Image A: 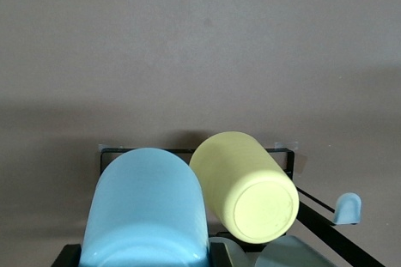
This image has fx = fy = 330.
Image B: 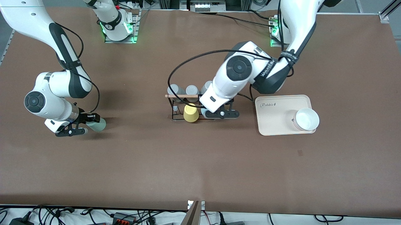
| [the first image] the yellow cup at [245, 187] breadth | 61 millimetres |
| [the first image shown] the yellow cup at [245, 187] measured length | 101 millimetres |
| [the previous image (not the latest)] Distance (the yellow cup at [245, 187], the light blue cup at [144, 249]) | 121 millimetres |
